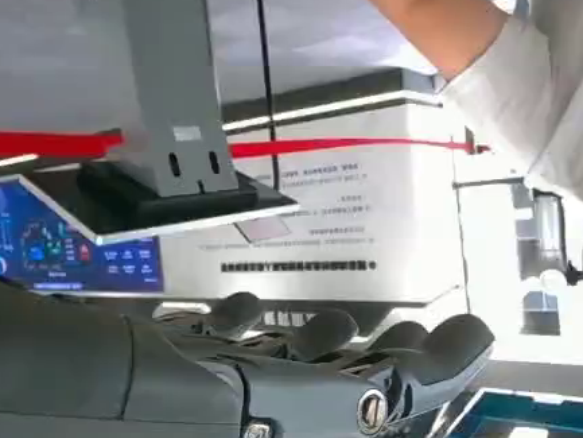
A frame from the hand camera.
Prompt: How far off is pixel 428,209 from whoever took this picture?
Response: It's about 461.9 centimeters away.

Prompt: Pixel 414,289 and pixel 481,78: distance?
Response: Around 398.5 centimeters, point to point.

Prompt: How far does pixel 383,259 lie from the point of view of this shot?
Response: That's 450.7 centimeters.

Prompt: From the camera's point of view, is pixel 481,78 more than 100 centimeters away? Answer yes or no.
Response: no

